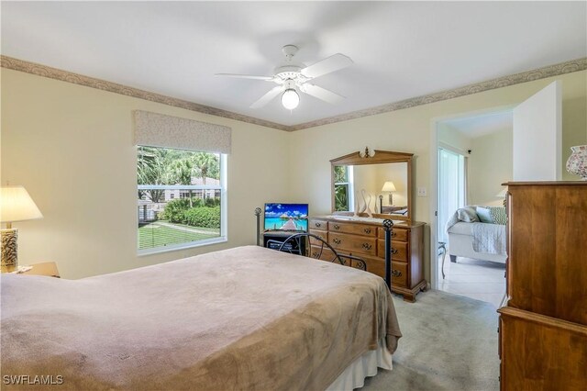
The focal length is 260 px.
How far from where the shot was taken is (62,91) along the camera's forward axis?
2.59 meters

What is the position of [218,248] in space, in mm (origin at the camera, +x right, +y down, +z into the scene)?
(-1124, 793, 3910)

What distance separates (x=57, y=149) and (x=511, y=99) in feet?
15.4

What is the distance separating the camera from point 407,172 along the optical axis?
348cm

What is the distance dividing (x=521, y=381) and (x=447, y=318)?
4.96 feet

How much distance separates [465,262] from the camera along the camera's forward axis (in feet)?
15.7

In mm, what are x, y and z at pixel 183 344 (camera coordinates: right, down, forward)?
(-433, 589, 1027)

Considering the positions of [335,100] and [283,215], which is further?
[283,215]

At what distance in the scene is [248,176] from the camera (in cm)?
427

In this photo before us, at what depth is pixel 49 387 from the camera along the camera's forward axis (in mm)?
763

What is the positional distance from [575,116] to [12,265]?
4.97 metres

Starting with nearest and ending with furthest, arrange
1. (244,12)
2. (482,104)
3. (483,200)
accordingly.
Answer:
(244,12), (482,104), (483,200)

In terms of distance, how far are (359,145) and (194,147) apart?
2.40 metres

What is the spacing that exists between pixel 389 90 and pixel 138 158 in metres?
3.16

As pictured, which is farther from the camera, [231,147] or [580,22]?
[231,147]

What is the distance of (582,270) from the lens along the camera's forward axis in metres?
1.13

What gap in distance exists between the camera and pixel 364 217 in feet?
12.7

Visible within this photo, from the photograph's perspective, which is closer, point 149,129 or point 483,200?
point 149,129

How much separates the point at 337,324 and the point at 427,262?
2.48 m

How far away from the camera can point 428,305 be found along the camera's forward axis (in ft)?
9.75

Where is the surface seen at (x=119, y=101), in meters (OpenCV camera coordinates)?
(-1.97, -1.06, 2.94)

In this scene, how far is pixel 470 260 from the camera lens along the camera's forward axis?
495 cm

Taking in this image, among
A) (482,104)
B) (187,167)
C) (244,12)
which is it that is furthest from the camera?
(187,167)
